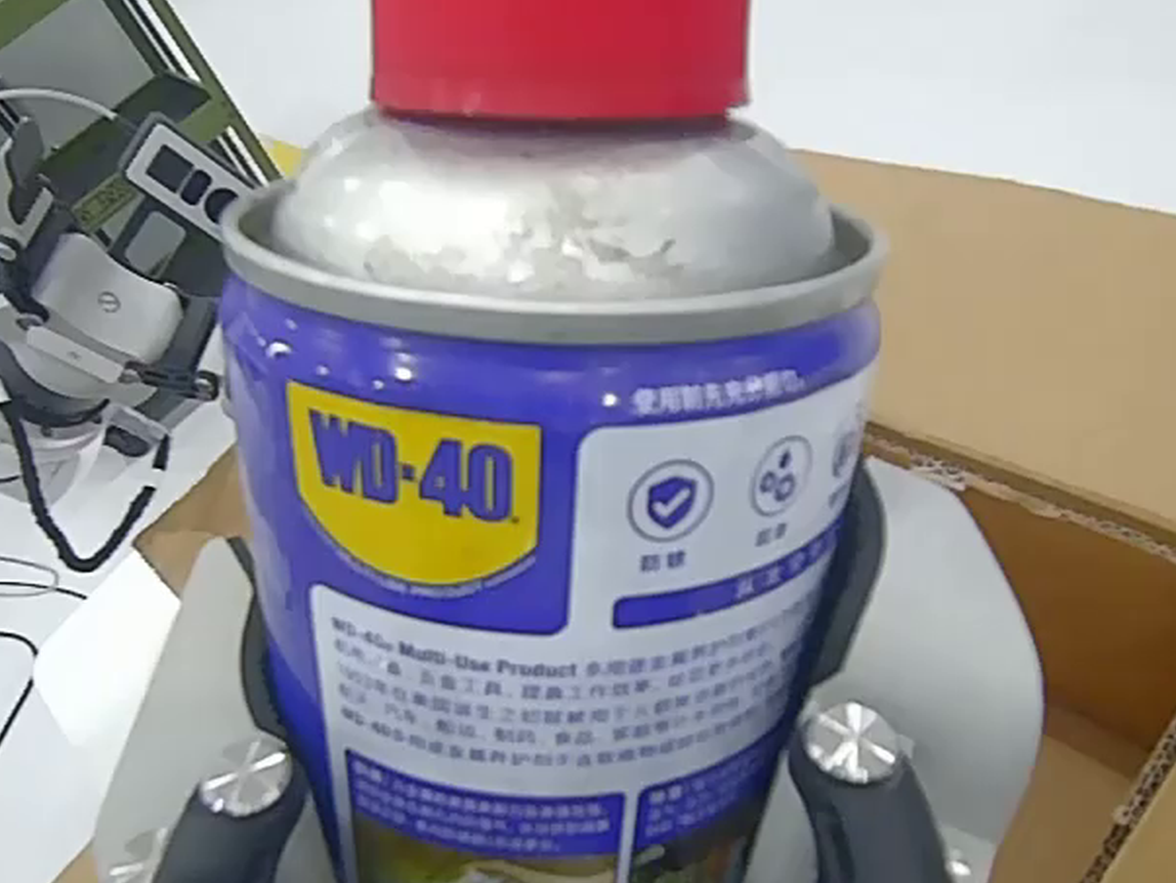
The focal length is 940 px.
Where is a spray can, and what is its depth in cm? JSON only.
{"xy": [549, 331], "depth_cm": 6.7}
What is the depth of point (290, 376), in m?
0.073
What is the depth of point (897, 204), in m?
0.394
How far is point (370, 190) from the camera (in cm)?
7.2
